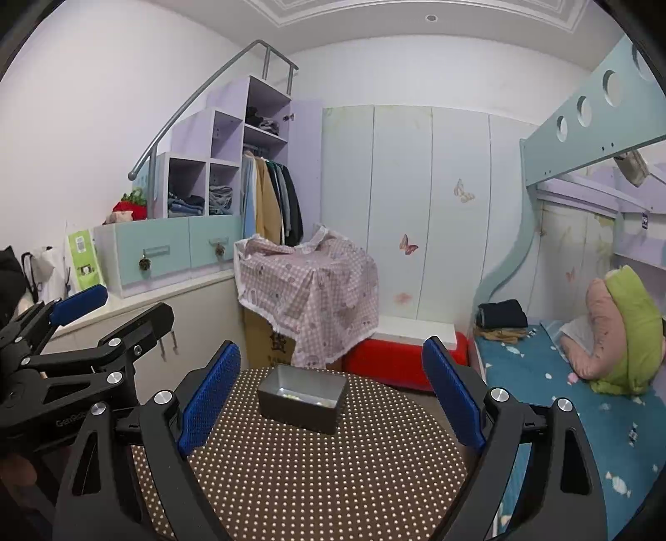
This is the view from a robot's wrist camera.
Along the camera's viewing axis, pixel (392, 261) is 1.72 m out.
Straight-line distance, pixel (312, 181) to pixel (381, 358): 1.27 m.
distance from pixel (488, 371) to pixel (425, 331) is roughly 0.57 m
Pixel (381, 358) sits 1.48 m from the camera.
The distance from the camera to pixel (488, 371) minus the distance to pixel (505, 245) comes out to -0.39 m.
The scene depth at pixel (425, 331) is 1.53 m.
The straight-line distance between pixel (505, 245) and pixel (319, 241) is 1.25 m.
